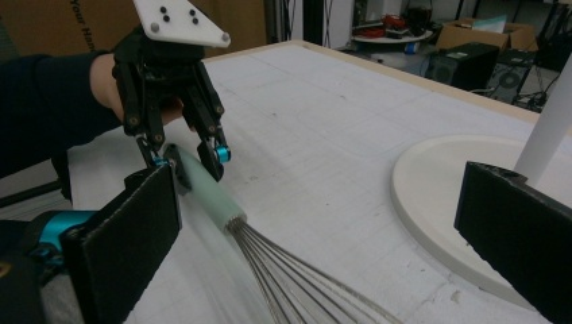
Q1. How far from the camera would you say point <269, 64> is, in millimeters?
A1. 614 millimeters.

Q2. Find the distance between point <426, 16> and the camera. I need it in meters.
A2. 2.890 meters.

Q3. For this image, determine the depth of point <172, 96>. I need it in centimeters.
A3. 27.3 centimeters.

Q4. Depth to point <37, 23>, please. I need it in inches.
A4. 61.1 inches.

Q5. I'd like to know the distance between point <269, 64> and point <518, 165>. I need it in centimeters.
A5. 48.5 centimeters.

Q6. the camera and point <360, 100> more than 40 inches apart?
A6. No.

